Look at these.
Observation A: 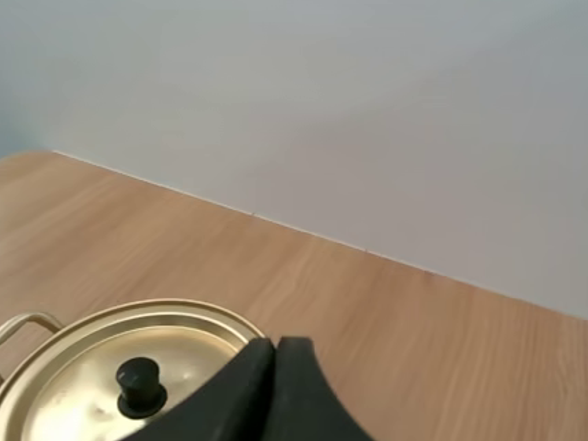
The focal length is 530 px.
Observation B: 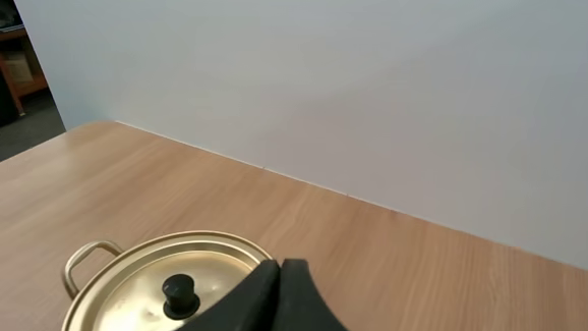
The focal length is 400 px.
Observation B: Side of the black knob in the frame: left.
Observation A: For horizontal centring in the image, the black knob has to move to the right.
